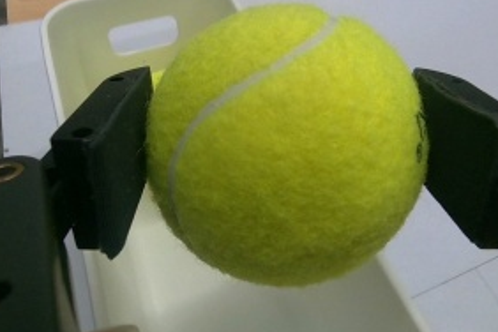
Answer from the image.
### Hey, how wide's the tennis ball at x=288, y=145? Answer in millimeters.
Around 66 mm across.

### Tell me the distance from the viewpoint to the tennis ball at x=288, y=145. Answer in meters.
That's 0.076 m.

